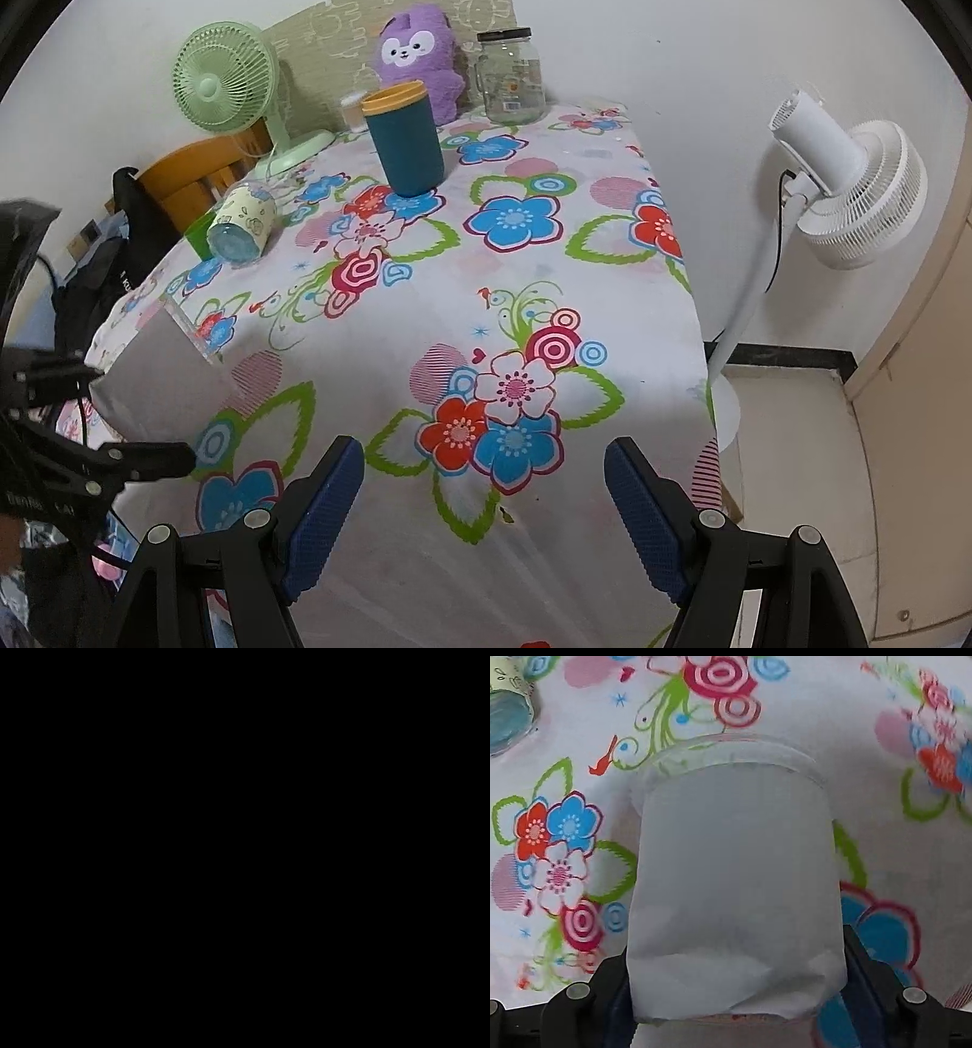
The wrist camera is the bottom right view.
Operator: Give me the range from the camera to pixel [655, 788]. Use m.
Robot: 0.098 meters.
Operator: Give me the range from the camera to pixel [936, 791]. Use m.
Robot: 0.176 meters.
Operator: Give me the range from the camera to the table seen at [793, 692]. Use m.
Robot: 0.202 meters.
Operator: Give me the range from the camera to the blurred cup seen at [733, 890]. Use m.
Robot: 0.081 meters.
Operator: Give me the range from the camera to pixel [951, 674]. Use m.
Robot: 0.203 meters.
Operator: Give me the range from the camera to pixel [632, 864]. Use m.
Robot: 0.179 meters.
